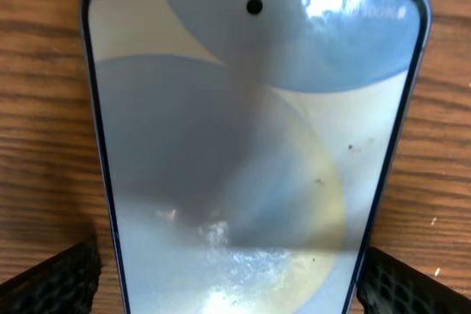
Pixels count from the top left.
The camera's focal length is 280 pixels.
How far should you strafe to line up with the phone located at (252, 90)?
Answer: right 6 mm
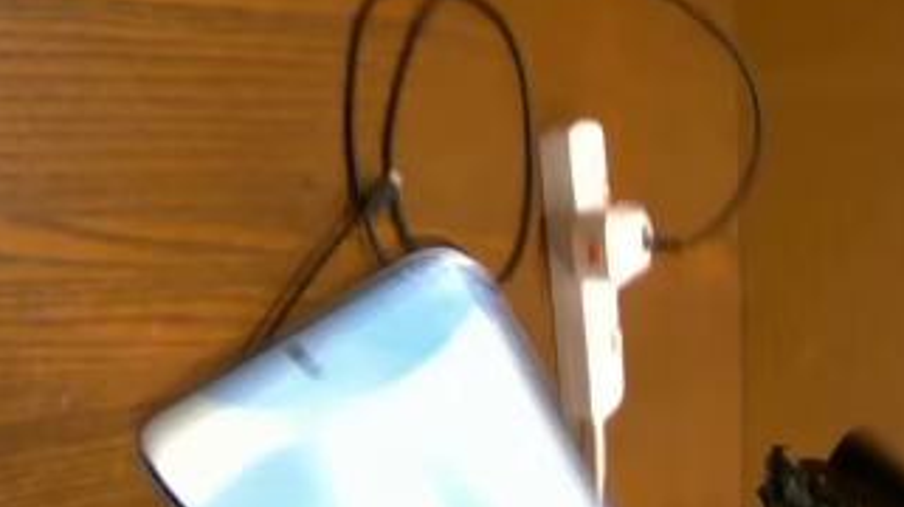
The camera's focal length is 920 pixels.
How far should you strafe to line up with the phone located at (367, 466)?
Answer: right 8 mm
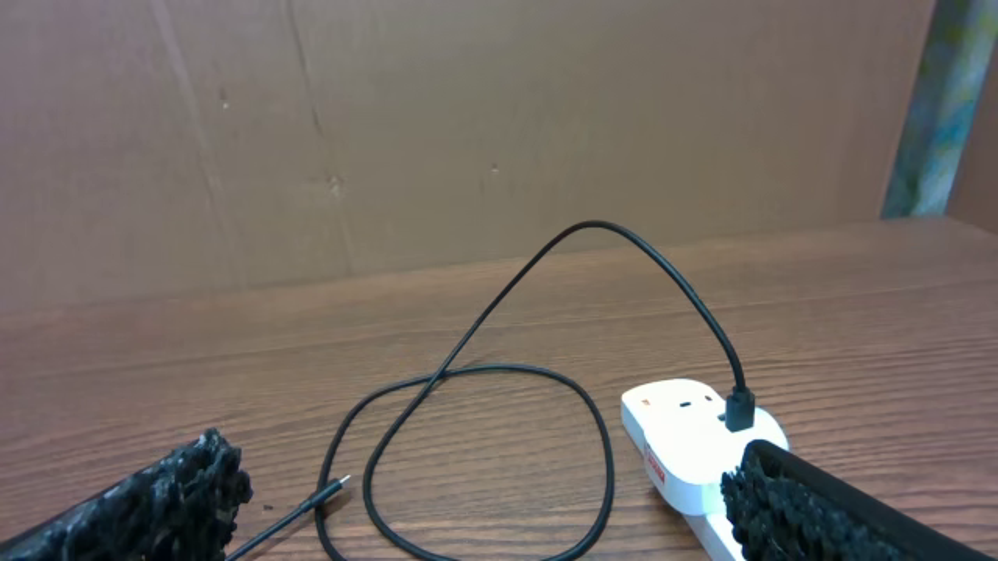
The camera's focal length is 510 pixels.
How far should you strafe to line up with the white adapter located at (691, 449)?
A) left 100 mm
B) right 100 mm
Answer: B
